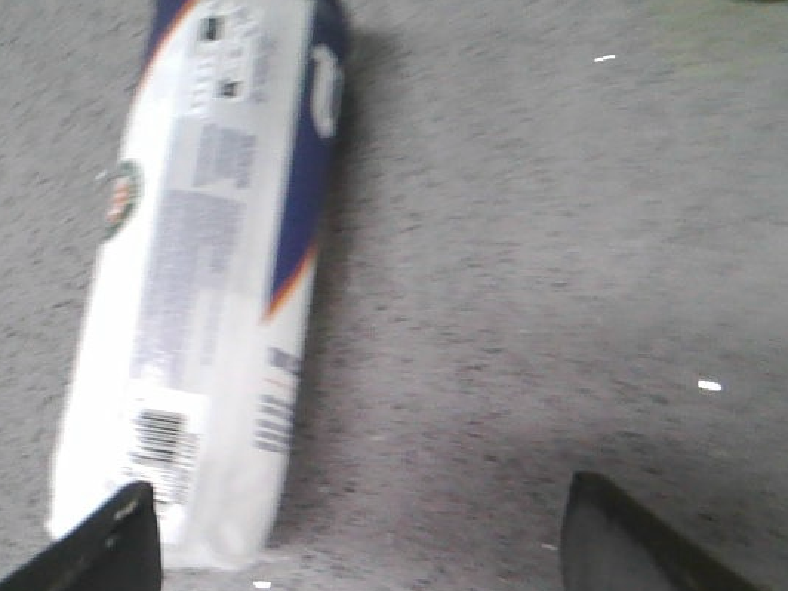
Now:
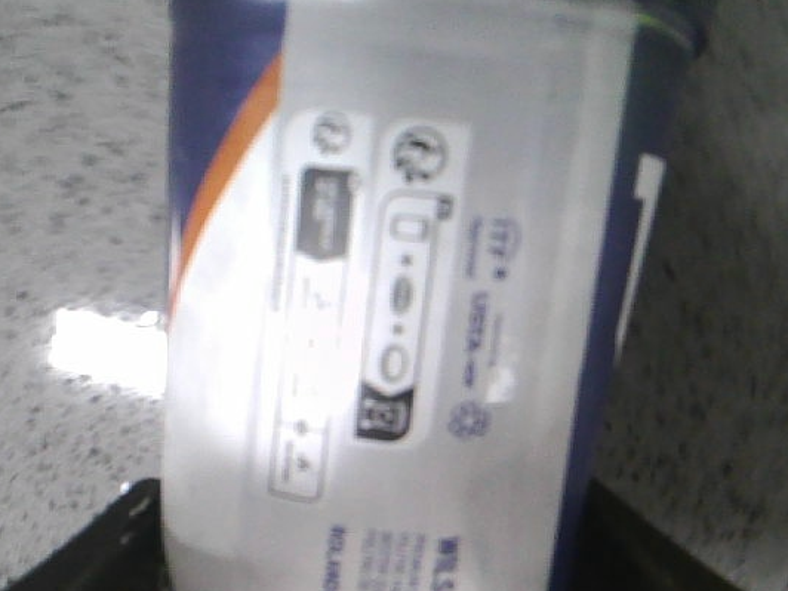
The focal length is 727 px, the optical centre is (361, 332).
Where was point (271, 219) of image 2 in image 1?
out of view
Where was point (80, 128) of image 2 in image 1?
[71, 90]
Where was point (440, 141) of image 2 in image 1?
out of view
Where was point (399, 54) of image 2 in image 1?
out of view
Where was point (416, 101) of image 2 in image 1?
out of view
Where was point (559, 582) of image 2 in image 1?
on the gripper
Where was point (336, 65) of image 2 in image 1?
out of view
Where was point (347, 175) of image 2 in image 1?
out of view
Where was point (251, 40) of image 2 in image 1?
out of view
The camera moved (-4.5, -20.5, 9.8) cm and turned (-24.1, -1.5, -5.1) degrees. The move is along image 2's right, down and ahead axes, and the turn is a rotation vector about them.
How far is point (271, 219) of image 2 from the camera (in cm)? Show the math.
In image 1: out of view, so can't triangulate
Depth by eye ≈ 7.2 cm
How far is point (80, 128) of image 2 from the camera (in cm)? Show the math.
In image 1: (71, 90)
Lens distortion: small
Corrected for the turn = (71, 90) rotated by (24.1, 1.5, 5.1) degrees = (56, -364)
Shift in y = -364 - 128 = -492 px
Pixels from centre = -364 - 332 = -696 px
Depth = (focal length * move down - pixels from centre * move ahead) / shift = (727 * (-20.5) - (-696) * 9.8) / (-492) = (-14903.5 - (-6820.8)) / (-492) = -8082.7 / (-492) = 16.4 cm
